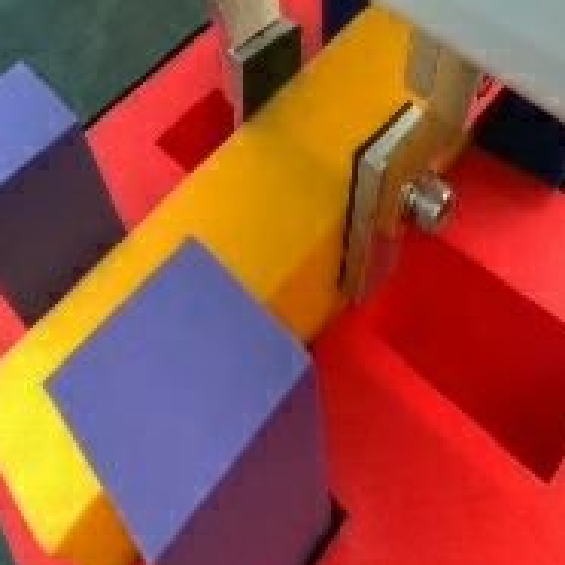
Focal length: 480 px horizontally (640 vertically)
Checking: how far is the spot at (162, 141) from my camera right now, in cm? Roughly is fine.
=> 20 cm.
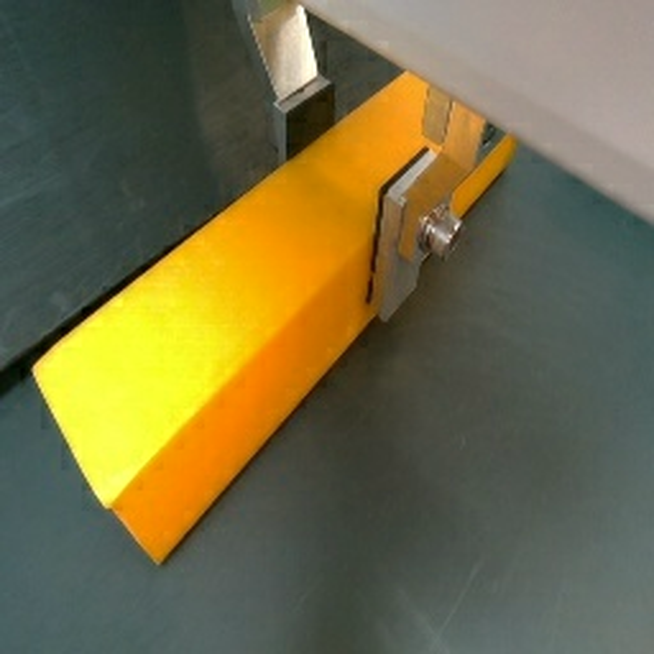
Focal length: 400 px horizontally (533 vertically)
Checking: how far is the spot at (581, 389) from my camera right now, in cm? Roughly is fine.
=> 14 cm.
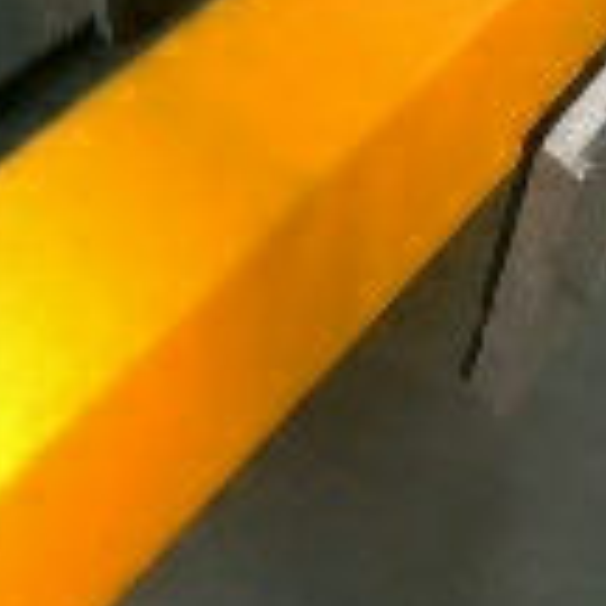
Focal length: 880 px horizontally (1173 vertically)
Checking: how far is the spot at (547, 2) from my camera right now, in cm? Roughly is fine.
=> 16 cm.
